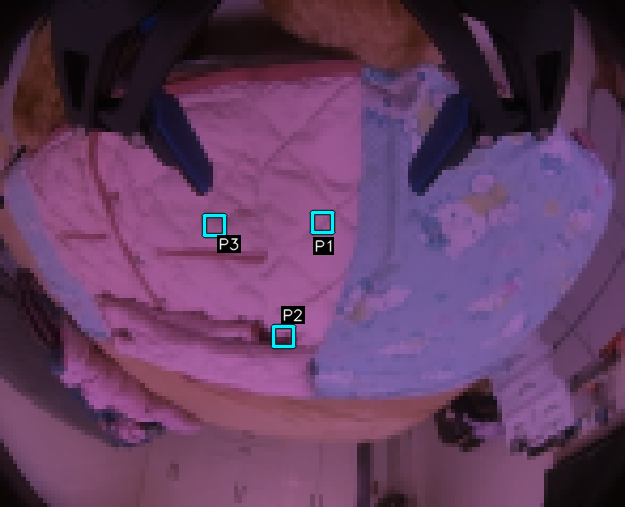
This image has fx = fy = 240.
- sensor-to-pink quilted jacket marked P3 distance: 9 inches
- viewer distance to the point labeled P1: 8 inches
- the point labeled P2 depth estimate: 14 inches
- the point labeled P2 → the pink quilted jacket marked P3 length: 8 inches
